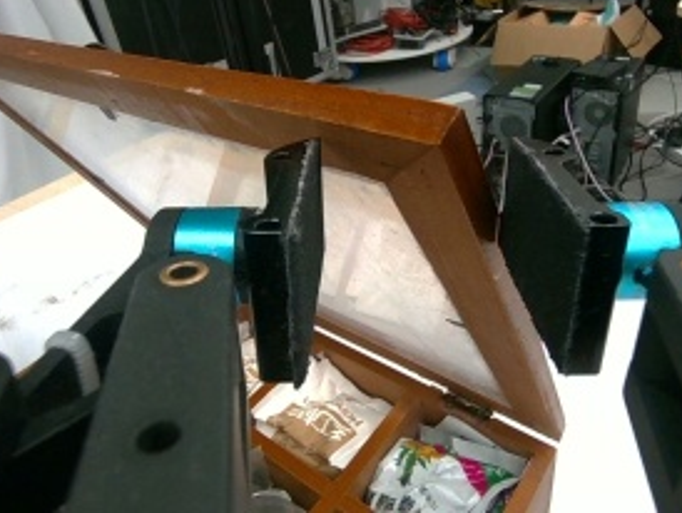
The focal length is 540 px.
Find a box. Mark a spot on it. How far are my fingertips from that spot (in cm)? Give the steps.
Where the fingertips would meet: pixel (413, 245), depth ≈ 11.2 cm
Box: pixel (548, 28), depth ≈ 230.2 cm
Ahead = object depth − fingertip depth = 230.2 − 11.2 = 219.0 cm
Right of the fingertips ≈ 75.3 cm
Down from the fingertips ≈ -79.4 cm
Straight-line distance = √(ahead² + right² + down²) = √(219.0² + 75.3² + (-79.4)²) = 244.8 cm
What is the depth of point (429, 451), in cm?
22.9
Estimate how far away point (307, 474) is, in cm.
22.3
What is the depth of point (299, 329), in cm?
8.5
